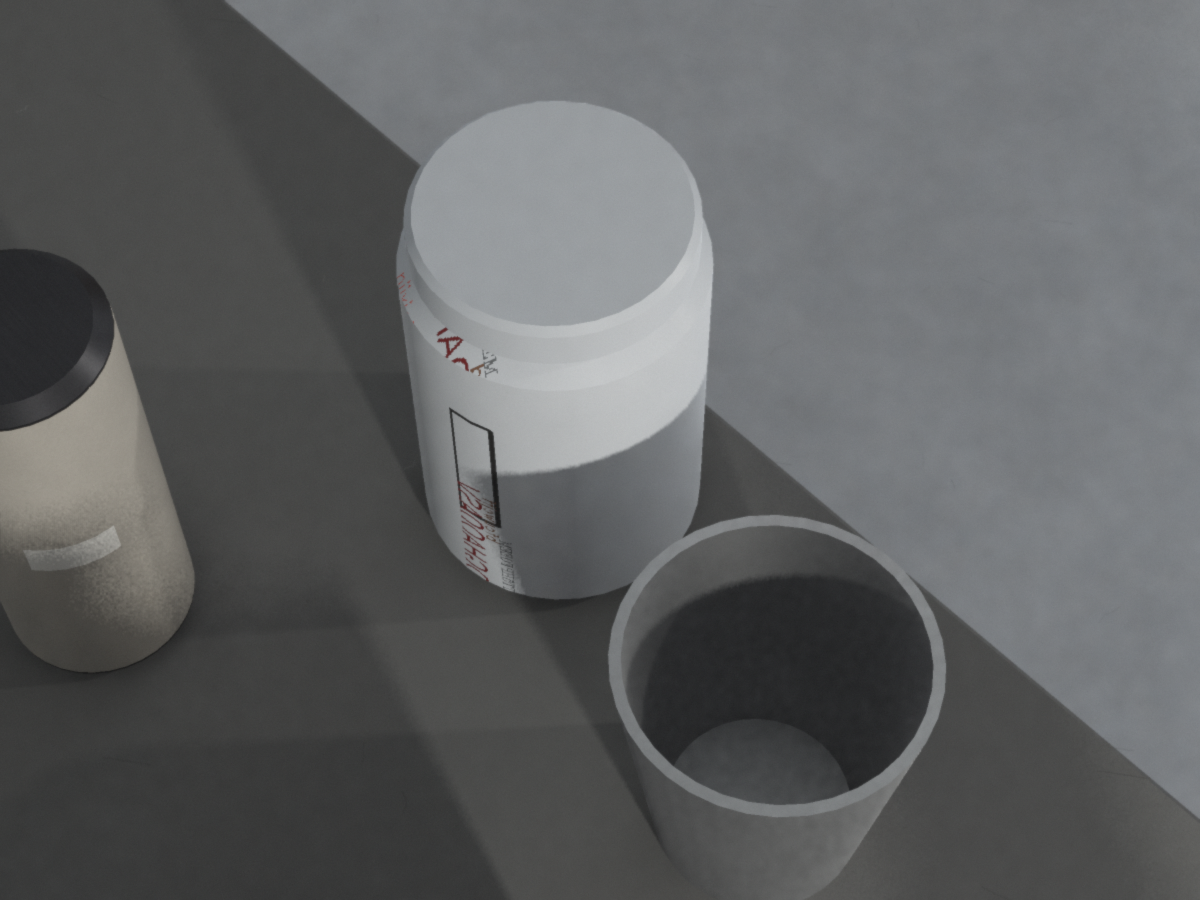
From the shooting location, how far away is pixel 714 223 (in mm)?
1528

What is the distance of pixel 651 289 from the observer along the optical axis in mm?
551

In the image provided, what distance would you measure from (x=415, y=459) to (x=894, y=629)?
0.176 meters

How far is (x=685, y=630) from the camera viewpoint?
58.8cm

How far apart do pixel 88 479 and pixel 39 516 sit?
0.054 ft

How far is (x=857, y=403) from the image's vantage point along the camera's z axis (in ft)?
4.758

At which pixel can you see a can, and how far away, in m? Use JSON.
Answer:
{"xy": [80, 479], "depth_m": 0.562}

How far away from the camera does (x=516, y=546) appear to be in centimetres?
62.8

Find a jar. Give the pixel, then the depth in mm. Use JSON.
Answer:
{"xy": [557, 344], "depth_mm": 549}

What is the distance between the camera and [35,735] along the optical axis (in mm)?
635

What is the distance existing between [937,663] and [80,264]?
0.320m

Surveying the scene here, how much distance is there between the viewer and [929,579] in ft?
4.535

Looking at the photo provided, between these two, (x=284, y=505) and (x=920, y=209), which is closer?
(x=284, y=505)

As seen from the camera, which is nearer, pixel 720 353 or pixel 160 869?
pixel 160 869

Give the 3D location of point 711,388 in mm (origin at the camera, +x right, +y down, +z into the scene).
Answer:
(71, -39, 1457)

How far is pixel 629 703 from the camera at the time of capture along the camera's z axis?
55.2 cm

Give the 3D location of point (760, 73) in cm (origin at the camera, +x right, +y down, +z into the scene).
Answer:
(11.2, -26.3, 159.8)

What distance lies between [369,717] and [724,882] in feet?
0.373

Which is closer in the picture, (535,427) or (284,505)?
(535,427)
